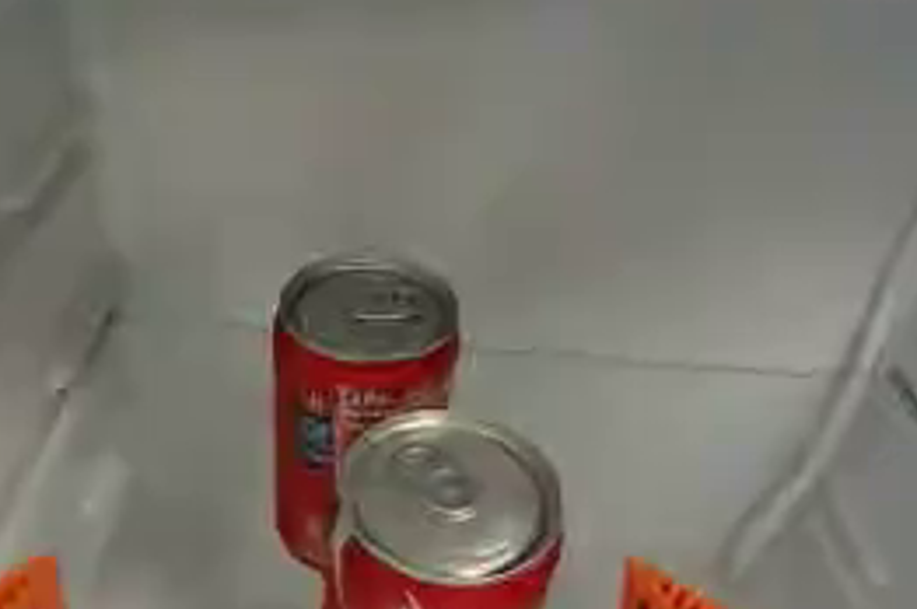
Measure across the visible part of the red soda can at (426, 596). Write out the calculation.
Actual size ≈ 4.9 cm
Edge pixels: (337, 596), (544, 596)
Size in the image = 544 - 337 = 207 px
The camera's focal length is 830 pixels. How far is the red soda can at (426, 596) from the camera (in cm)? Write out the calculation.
Distance from the camera = focal length · actual size / size in the image = 830 · 4.9 / 207 = 19.6 cm
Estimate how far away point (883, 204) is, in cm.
36.2
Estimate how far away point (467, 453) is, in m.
0.209
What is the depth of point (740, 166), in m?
0.359
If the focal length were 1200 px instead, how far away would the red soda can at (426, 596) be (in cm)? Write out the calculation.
Distance from the camera = focal length · actual size / size in the image = 1200 · 4.9 / 207 = 28.4 cm
